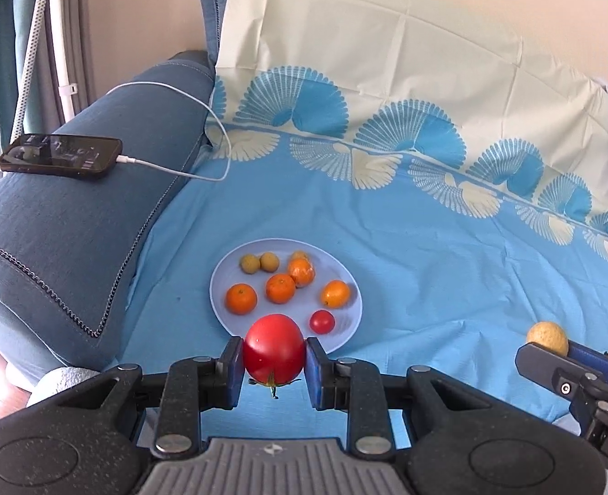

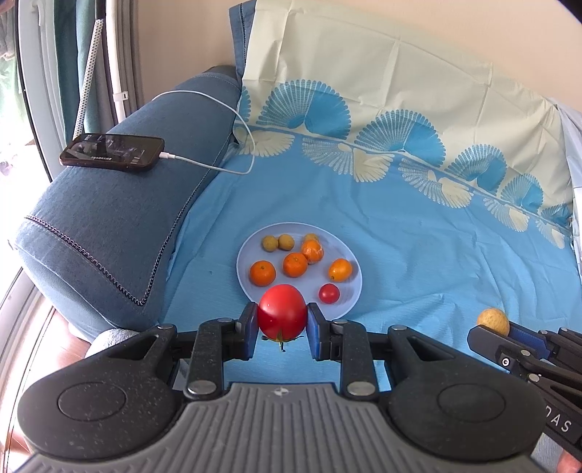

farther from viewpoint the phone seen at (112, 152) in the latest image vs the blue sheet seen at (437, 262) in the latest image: the blue sheet
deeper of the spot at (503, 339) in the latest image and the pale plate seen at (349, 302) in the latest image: the pale plate seen at (349, 302) in the latest image
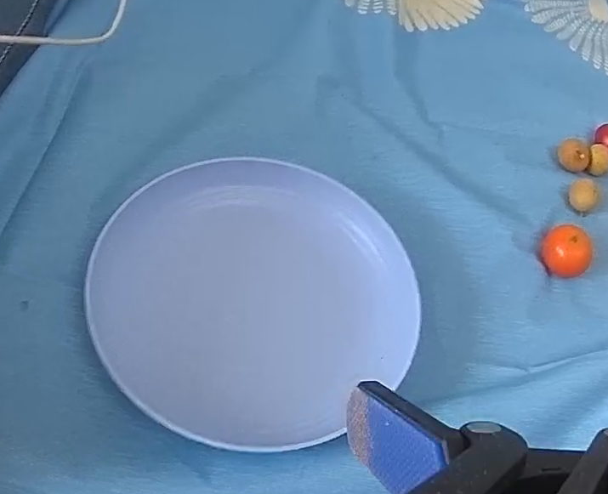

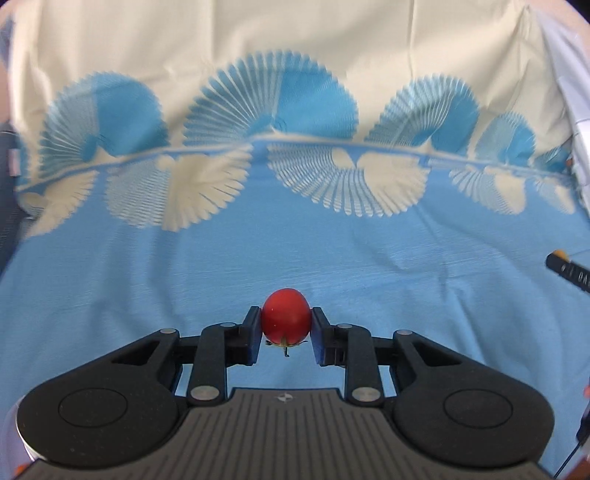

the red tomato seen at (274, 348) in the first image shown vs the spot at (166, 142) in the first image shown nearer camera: the red tomato seen at (274, 348) in the first image shown
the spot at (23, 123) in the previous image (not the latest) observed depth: 16.5 inches
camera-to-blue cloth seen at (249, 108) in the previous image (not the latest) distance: 18.2 inches
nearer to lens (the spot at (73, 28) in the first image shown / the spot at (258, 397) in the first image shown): the spot at (258, 397) in the first image shown
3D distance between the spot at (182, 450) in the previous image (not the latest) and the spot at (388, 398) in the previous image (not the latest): 8.3 inches
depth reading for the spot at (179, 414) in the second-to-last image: 12.6 inches
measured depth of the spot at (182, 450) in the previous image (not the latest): 12.3 inches
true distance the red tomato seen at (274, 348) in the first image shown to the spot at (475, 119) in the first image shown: 31.5 inches
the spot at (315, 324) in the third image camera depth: 14.5 inches
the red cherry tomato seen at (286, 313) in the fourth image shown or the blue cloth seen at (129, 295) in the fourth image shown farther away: the blue cloth
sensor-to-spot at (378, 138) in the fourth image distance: 15.1 inches
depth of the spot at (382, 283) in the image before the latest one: 15.2 inches
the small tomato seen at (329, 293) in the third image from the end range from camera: 15.0 inches
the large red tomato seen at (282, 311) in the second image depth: 5.1 inches
